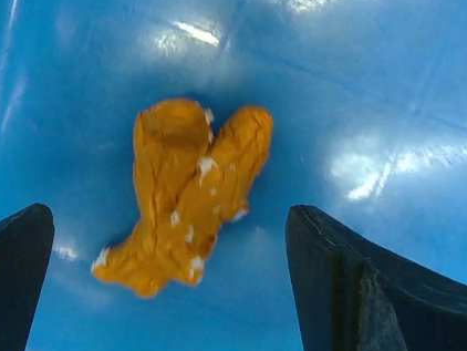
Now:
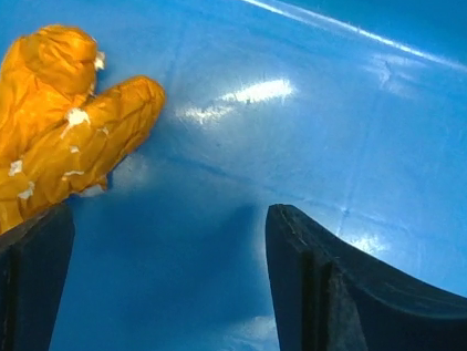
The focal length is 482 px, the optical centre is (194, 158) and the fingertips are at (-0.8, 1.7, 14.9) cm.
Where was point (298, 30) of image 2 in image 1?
out of view
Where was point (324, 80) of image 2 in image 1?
out of view
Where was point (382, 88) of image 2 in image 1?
out of view
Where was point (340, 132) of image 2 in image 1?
[421, 30]
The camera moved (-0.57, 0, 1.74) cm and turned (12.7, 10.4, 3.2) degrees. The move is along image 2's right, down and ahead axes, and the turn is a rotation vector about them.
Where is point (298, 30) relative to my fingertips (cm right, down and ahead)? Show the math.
Same point in image 1: out of view, so can't triangulate
Estimated depth ~ 17.0 cm
Right of the camera = (x - centre x) * depth / focal length = (298 - 194) * 17.0 / 482 = 3.7 cm
Down from the camera = (y - centre y) * depth / focal length = (30 - 158) * 17.0 / 482 = -4.5 cm
From the fingertips = (right, down, depth) - fingertips = (3.7, -4.5, 17.0) - (-0.8, 1.7, 14.9) = (4.5, -6.2, 2.1) cm
Would the fingertips close on that exact spot? no
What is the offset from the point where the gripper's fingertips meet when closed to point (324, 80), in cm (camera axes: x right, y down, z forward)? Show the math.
Same point in image 1: out of view, so can't triangulate
Estimated depth ~ 17.1 cm
Right of the camera = (x - centre x) * depth / focal length = (324 - 194) * 17.1 / 482 = 4.6 cm
Down from the camera = (y - centre y) * depth / focal length = (80 - 158) * 17.1 / 482 = -2.8 cm
From the fingertips = (right, down, depth) - fingertips = (4.6, -2.8, 17.1) - (-0.8, 1.7, 14.9) = (5.4, -4.5, 2.2) cm
Would the fingertips close on that exact spot? no
